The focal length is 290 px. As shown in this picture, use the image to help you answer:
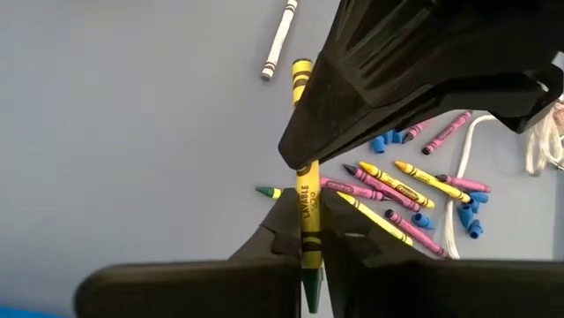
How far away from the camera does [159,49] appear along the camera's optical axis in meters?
0.219

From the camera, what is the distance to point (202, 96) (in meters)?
0.226

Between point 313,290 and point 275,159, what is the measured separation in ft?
0.495

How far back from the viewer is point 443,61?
0.074 metres

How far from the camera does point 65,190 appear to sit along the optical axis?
0.619 ft

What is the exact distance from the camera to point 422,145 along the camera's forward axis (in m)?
0.296

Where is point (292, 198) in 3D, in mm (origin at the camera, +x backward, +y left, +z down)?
(-95, -4, 13)

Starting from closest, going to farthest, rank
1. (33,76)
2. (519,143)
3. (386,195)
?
(33,76) → (386,195) → (519,143)

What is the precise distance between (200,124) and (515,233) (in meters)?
0.369

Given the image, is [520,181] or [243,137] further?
[520,181]

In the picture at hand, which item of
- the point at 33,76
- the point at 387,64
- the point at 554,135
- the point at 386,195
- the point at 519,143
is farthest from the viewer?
the point at 519,143

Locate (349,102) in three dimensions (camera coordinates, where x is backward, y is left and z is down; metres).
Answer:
(-0.089, -0.021, -0.017)

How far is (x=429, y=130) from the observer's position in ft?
0.990

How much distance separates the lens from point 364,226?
0.243 feet

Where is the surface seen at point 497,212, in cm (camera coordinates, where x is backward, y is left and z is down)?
(-32.2, -24.7, 6.2)

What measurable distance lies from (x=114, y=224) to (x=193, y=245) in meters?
0.056

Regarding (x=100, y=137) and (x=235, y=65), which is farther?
(x=235, y=65)

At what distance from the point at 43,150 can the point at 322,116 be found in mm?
194

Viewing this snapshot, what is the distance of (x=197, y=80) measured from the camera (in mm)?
226

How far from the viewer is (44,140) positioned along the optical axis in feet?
0.616

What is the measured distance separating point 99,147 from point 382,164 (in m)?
0.239

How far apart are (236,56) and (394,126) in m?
0.173

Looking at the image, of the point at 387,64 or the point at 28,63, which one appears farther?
the point at 28,63
